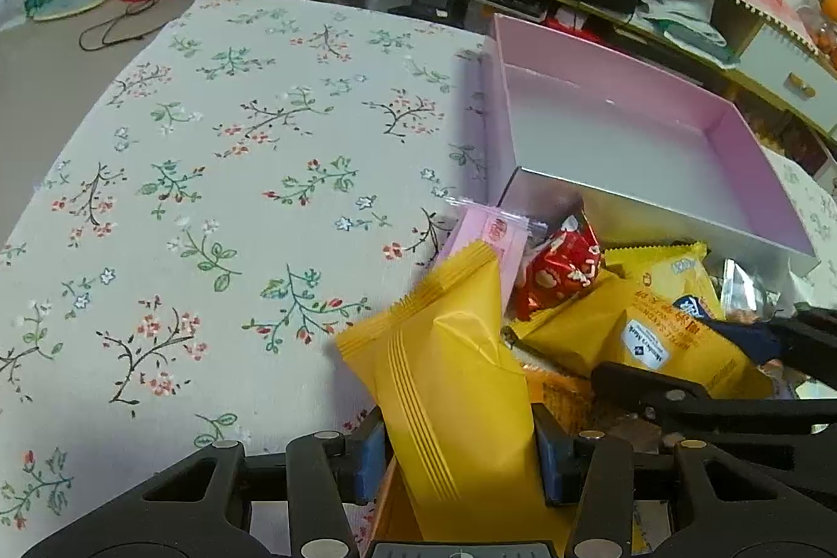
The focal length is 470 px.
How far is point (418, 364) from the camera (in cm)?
13.1
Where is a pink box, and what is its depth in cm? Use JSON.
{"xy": [661, 160], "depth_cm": 35.0}
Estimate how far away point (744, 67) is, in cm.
93.5
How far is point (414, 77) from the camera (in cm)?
31.3
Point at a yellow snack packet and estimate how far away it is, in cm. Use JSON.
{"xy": [449, 388], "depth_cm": 12.6}
